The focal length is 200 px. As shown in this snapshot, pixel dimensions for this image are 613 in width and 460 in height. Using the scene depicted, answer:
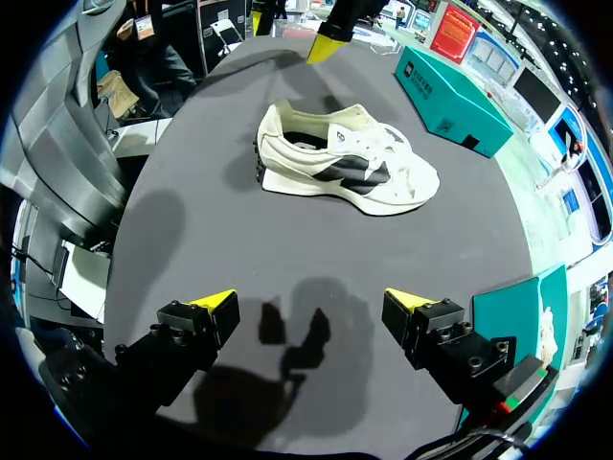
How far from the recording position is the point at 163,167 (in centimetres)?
28.8

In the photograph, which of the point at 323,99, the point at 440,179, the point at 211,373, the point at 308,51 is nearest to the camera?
the point at 211,373

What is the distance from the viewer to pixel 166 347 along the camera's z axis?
4.6cm

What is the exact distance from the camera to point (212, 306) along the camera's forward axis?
8.2 centimetres

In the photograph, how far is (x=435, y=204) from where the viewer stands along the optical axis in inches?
12.76

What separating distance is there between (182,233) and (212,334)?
225mm

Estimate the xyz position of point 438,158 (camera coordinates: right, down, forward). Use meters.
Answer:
(0.291, -0.141, 0.383)

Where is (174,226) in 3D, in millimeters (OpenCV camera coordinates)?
(-199, 9, 249)

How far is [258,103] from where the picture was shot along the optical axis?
1.256ft

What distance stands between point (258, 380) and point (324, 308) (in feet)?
0.419

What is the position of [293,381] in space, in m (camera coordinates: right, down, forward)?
(-0.021, 0.195, 0.188)

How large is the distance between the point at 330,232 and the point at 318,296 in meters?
0.088

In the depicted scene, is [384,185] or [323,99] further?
[323,99]

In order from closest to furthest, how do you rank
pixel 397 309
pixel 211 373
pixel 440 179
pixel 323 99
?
1. pixel 397 309
2. pixel 211 373
3. pixel 440 179
4. pixel 323 99

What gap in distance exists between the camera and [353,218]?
0.951ft

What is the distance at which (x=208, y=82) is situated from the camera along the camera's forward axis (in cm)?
41.3

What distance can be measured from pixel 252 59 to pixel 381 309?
749 mm

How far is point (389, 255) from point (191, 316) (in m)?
0.264

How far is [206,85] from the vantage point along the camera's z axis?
0.407 m

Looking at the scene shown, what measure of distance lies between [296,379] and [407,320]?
0.196m

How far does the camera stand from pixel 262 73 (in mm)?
450

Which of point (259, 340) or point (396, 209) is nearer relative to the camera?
point (259, 340)

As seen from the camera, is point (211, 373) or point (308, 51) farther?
point (308, 51)
